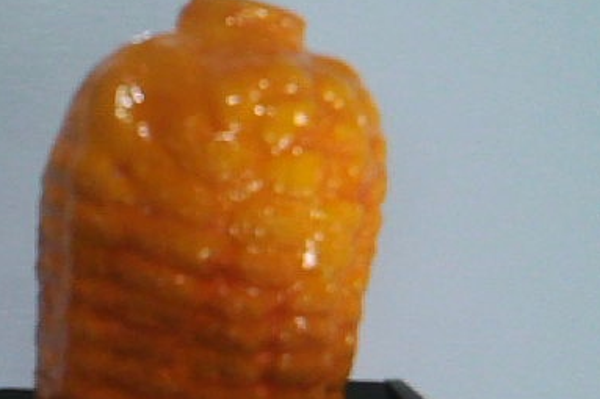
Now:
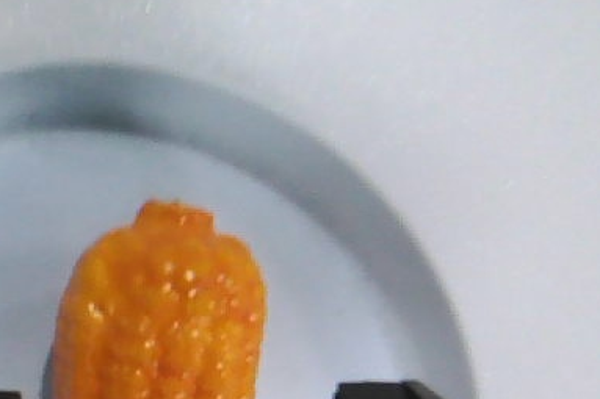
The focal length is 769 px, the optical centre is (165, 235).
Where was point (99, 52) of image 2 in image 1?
out of view
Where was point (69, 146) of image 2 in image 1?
out of view
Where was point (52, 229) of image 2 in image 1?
out of view
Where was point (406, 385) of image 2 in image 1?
on the gripper
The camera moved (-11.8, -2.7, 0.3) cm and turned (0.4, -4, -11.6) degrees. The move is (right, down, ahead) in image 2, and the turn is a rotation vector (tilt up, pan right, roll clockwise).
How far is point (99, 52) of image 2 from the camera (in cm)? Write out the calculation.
Match in image 1: out of view, so can't triangulate
Estimated depth ≈ 19.2 cm
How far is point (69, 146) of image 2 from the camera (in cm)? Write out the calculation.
Match in image 1: out of view, so can't triangulate
Estimated depth ≈ 18.8 cm
